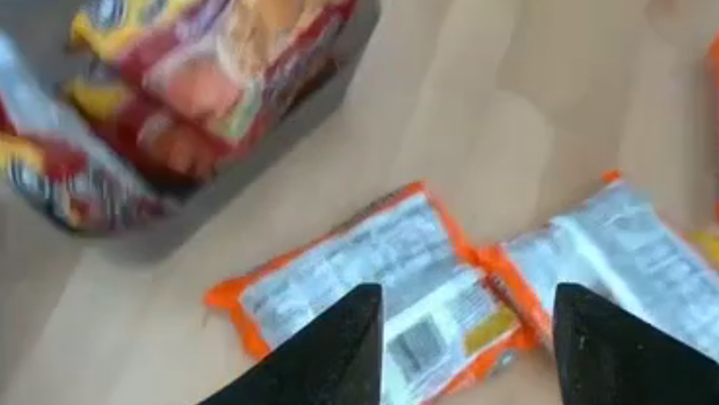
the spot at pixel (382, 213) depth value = 13.9 inches
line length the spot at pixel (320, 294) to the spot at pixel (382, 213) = 2.4 inches
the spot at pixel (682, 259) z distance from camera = 14.2 inches
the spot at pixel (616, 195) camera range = 15.0 inches
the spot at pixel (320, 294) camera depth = 12.8 inches
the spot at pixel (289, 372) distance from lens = 2.9 inches
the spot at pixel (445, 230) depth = 14.3 inches
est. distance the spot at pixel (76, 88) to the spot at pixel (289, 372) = 11.8 inches
